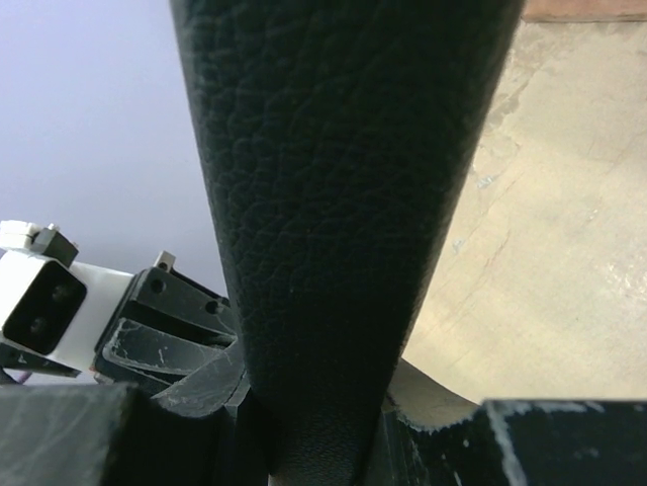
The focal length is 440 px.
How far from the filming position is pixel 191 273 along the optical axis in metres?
0.777

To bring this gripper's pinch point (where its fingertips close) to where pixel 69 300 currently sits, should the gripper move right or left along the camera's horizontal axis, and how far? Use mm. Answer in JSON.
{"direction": "left", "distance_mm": 130}

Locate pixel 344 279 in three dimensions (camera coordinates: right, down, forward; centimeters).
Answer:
(0.3, 0.5, 6.4)

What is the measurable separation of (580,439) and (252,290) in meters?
0.048

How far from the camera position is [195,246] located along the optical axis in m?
0.755

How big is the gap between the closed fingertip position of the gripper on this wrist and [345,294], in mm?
84

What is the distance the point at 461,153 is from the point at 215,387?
0.059 m

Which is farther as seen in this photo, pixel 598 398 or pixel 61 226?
pixel 61 226

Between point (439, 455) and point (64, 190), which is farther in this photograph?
point (64, 190)

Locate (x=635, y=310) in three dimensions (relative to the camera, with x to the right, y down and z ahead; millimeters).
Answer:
(212, 46, 297)

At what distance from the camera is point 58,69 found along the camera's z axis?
1.916 feet

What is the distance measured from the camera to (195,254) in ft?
2.498

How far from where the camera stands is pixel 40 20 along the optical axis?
21.94 inches

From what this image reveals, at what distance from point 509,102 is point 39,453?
0.502 metres

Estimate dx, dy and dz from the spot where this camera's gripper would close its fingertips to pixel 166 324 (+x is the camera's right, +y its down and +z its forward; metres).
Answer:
(-0.083, 0.017, 0.092)

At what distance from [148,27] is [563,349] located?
626mm

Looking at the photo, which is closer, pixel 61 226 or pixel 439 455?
pixel 439 455

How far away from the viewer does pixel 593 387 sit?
0.305m

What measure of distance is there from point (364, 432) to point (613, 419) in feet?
0.197

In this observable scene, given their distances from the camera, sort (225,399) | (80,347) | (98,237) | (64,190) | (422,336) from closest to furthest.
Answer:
(225,399) → (80,347) → (422,336) → (64,190) → (98,237)

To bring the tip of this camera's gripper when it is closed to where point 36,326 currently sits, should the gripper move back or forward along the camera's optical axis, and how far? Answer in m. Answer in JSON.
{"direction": "forward", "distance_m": 0.061}

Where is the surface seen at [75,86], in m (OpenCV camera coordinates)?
(-0.343, -0.216, 0.600)

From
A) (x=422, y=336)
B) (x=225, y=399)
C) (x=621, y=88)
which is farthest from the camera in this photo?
(x=422, y=336)

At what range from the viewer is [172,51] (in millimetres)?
620

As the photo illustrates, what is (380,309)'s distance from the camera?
0.068 m

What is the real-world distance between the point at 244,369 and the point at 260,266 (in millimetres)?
36

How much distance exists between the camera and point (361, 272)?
63mm
